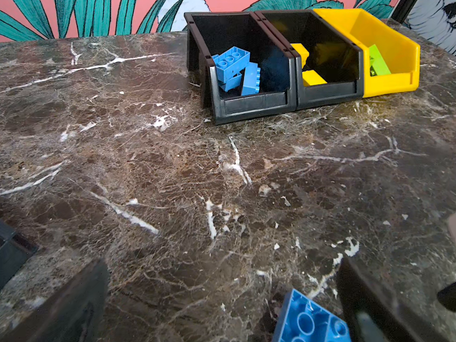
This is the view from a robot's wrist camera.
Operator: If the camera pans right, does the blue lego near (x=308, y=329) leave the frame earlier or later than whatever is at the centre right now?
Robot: Later.
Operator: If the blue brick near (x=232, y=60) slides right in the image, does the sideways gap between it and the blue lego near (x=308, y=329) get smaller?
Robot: Yes.
